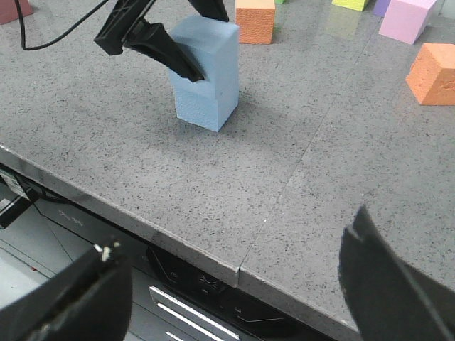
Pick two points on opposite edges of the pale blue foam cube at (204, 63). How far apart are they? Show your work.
True span ≈ 12.6 cm
Endpoints: (204, 17), (204, 126)
Apparent span = 126 − 17 = 109 px
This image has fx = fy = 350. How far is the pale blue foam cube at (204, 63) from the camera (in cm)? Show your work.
Depth = focal length × true span ÷ apparent span = 350 × 12.6 ÷ 109 = 40.5 cm
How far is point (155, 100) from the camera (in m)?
0.478
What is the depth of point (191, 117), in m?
0.440
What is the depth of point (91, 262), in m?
0.093
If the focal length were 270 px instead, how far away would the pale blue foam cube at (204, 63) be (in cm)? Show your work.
Depth = focal length × true span ÷ apparent span = 270 × 12.6 ÷ 109 = 31.2 cm
